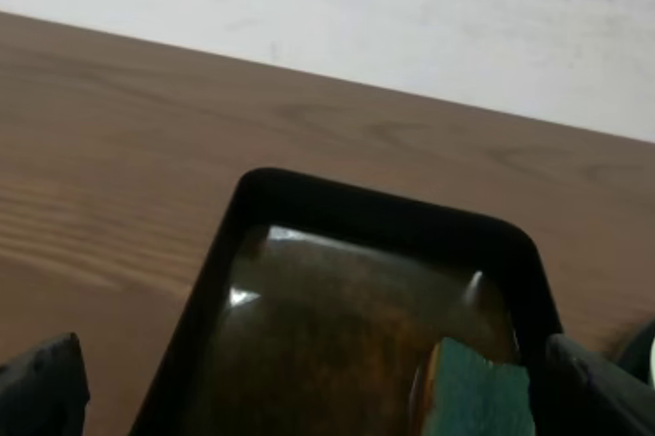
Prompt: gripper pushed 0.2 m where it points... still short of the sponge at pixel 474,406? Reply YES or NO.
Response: NO.

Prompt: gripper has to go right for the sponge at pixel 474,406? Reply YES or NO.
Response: YES.

